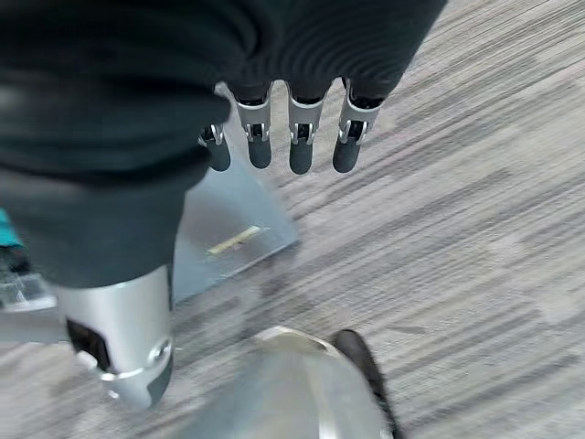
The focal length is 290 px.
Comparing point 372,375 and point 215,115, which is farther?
point 372,375

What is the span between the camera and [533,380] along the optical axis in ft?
1.301

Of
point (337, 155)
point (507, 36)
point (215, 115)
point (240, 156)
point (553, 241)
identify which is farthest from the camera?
point (507, 36)

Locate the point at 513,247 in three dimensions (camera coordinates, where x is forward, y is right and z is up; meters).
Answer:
(0.461, 0.379, -0.022)

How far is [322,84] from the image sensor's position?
116 millimetres

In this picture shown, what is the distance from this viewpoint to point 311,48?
0.072 m

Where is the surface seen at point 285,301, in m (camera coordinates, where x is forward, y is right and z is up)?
(0.535, 0.014, -0.126)

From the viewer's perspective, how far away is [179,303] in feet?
1.863

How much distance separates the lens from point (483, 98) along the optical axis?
572mm

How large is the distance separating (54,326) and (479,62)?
95.4 centimetres

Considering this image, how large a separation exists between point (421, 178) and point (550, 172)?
0.202 m

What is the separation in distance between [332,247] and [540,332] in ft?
1.081

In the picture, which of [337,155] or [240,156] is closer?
[337,155]

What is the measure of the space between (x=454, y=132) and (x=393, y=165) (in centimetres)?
13.3

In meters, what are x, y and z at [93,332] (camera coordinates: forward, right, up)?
(0.068, -0.043, -0.023)

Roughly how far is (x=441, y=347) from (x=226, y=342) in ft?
1.195

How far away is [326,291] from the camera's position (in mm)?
520

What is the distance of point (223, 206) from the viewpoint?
383 millimetres

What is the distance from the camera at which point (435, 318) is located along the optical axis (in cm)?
45.6

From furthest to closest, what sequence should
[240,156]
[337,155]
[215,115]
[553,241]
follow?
[553,241] → [240,156] → [337,155] → [215,115]

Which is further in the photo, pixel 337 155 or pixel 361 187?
pixel 361 187

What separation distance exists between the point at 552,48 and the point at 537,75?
0.085 metres

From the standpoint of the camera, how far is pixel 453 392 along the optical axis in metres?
0.419
